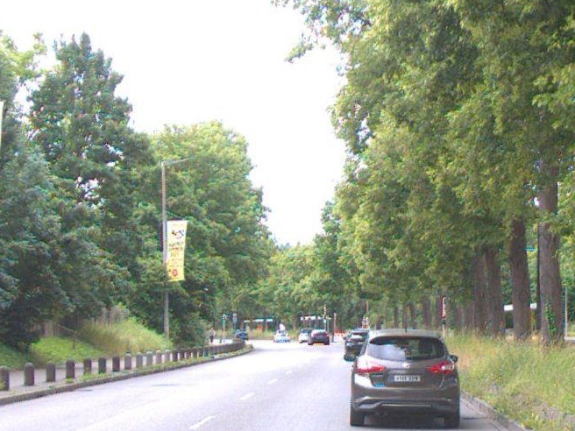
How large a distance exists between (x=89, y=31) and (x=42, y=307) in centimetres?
1773

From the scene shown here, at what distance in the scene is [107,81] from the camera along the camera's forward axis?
6873 centimetres

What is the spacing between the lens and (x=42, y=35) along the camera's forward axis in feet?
223

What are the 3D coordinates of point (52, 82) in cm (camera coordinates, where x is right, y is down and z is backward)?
(-1064, -569, -6599)

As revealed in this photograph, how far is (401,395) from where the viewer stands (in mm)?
21380

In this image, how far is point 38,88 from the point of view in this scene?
66359mm

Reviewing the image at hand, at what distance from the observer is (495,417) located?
24.7 m

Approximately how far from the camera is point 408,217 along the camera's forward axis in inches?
1768

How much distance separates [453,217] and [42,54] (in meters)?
29.7

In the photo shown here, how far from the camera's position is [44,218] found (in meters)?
46.8

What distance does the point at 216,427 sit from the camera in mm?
21371

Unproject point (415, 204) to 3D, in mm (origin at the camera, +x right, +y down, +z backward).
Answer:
(4675, -370, -51410)

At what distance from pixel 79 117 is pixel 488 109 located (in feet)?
133

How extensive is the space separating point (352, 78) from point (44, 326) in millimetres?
34236

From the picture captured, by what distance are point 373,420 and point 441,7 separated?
958cm

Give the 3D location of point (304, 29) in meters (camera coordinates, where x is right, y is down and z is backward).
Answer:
(0.37, -3.69, -29.99)

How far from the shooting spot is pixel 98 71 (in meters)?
67.5
